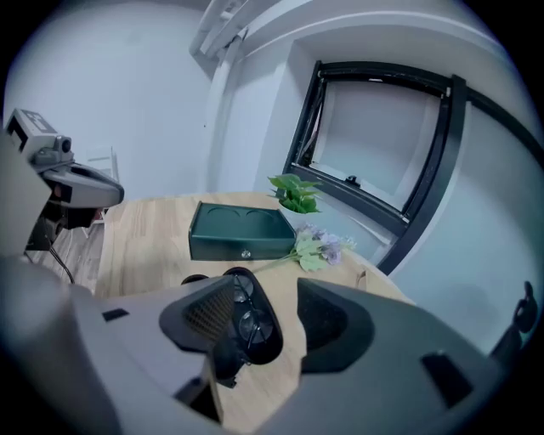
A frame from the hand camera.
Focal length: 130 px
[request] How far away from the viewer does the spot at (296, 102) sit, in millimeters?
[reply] Roughly 691 millimeters.
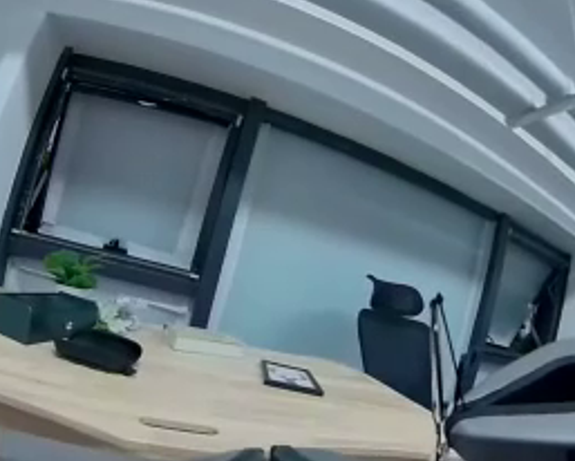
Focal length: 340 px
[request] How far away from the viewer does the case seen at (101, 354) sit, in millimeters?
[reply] Roughly 556 millimeters.
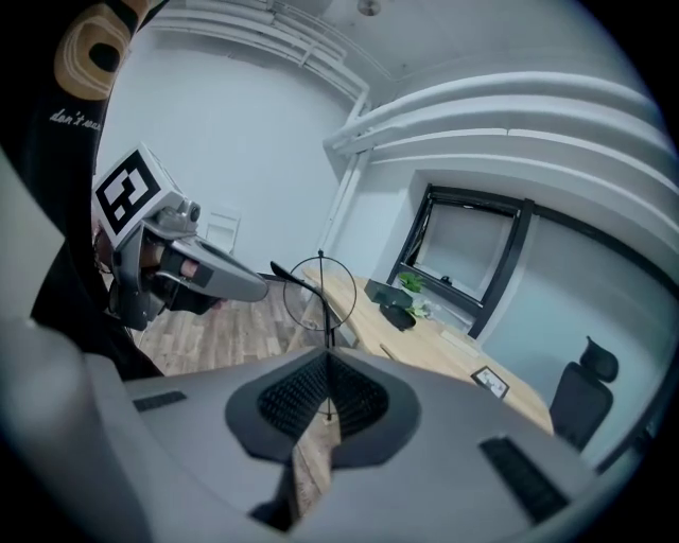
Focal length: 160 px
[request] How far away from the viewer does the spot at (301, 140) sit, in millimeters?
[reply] Roughly 1557 millimeters.
